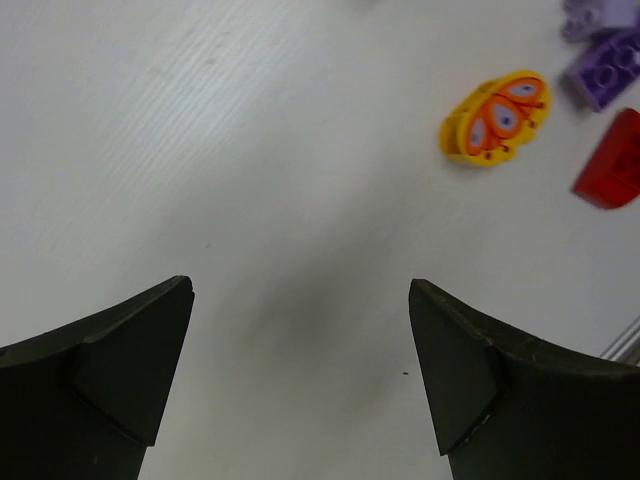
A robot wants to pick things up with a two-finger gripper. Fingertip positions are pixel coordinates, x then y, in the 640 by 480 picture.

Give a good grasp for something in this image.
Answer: [[455, 86], [514, 159]]

